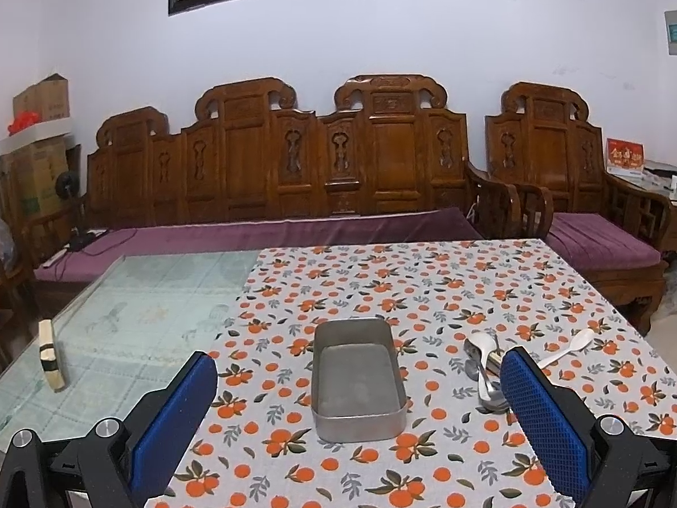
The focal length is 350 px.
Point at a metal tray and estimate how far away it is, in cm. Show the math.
Location: (357, 384)
Endpoints: (311, 383), (401, 378)
Span in pixels = sqrt((401 - 311)^2 + (383 - 378)^2) = 90 px
Real span: about 13.6 cm
Depth = focal length * real span / span in pixels = 350 * 13.6 / 90 = 52.9 cm
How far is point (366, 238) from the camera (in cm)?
134.0
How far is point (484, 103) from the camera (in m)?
1.53
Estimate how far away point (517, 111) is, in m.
1.52
